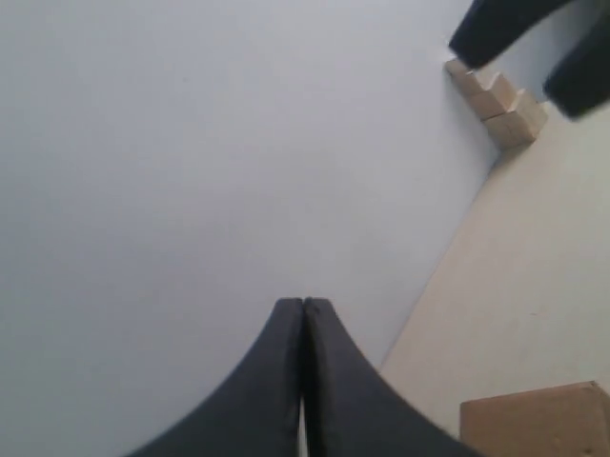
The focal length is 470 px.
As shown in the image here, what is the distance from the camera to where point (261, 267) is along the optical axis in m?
0.652

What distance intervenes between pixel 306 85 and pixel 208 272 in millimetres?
329

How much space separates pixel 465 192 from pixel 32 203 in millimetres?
737

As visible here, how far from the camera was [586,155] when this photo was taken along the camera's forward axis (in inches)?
31.67

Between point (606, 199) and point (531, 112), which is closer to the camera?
point (606, 199)

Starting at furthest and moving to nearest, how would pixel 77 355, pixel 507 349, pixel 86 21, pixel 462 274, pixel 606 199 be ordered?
1. pixel 462 274
2. pixel 606 199
3. pixel 507 349
4. pixel 86 21
5. pixel 77 355

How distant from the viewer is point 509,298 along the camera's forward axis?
685 millimetres

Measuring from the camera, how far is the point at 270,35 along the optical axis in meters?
0.707

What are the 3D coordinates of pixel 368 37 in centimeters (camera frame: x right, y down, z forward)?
(11.4, -29.6, 82.2)

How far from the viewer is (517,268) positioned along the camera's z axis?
71.9cm

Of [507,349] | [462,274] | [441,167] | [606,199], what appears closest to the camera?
[507,349]

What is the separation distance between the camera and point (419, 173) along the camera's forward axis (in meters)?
0.857

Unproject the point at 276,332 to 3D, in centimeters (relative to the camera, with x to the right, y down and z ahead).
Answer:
(-0.5, 2.6, 9.6)

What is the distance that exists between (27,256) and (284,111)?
0.386 meters

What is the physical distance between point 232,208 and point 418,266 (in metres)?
0.369

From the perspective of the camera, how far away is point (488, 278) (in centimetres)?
74.6

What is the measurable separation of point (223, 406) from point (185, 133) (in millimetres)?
574

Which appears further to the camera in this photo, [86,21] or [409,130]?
[409,130]

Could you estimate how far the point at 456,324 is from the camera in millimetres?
722

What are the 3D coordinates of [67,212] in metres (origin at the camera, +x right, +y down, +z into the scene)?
(-0.262, 0.006, 0.526)

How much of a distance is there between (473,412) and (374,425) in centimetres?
46.2

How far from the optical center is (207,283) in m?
0.606

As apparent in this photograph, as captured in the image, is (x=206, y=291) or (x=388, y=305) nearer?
(x=206, y=291)
